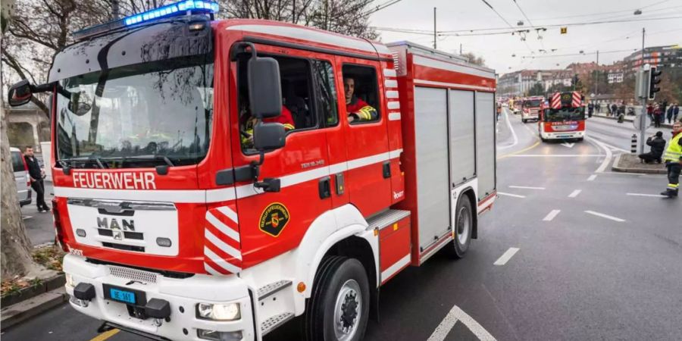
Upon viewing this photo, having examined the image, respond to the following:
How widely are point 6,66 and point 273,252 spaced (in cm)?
1656

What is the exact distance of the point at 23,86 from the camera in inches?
146

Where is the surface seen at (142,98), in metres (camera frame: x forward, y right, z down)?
(3.00, -1.35, -0.49)

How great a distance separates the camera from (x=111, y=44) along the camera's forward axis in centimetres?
313

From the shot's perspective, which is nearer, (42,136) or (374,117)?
(374,117)

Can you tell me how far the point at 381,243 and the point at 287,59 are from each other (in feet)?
6.17

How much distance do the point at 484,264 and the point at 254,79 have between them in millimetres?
4673

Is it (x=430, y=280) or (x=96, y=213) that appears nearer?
(x=96, y=213)

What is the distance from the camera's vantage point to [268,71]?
8.54ft

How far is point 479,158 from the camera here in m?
6.67

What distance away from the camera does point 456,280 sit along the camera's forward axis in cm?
550

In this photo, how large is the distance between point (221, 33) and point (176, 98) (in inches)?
20.4

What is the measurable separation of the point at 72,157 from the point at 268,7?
1303 centimetres

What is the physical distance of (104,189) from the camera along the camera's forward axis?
3.07 metres

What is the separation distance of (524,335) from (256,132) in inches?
123

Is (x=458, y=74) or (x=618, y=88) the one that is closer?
(x=458, y=74)

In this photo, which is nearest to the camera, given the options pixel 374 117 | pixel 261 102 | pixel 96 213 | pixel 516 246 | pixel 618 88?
pixel 261 102

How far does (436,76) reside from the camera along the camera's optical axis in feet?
16.6

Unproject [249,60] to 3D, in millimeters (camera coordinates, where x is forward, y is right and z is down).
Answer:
(2639, -545, -658)

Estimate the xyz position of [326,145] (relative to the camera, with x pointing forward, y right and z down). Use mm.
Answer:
(3479, -116, -194)

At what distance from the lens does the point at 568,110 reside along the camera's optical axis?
26016 millimetres

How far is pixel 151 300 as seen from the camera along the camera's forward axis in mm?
2934

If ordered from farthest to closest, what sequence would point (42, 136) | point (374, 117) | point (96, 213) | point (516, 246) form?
point (42, 136) > point (516, 246) > point (374, 117) > point (96, 213)
